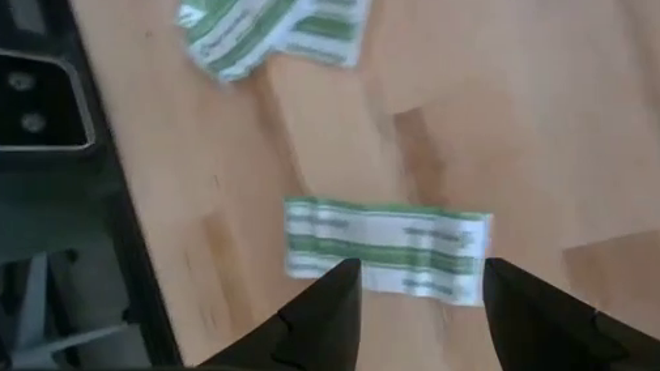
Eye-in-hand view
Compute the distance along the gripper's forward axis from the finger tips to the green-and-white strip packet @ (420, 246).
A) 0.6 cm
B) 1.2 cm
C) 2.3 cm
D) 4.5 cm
D)
